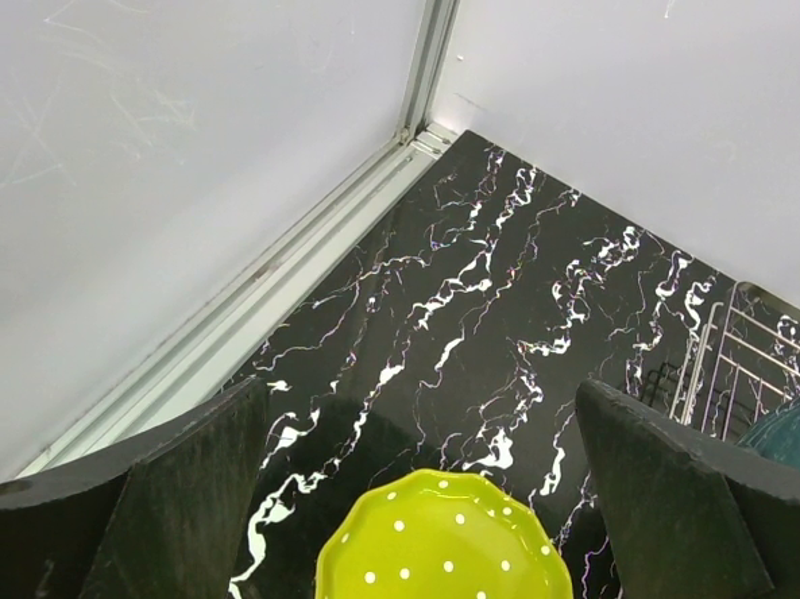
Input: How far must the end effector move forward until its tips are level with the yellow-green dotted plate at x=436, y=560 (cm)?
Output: 3.9
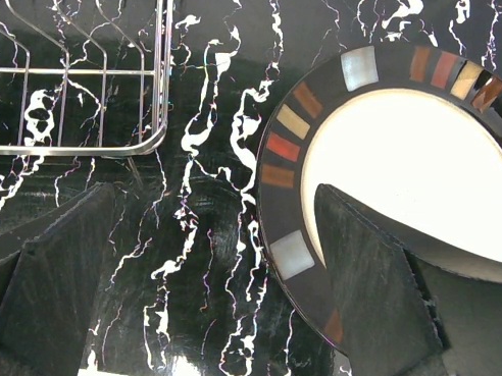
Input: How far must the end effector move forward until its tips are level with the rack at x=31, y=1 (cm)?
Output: 24.1
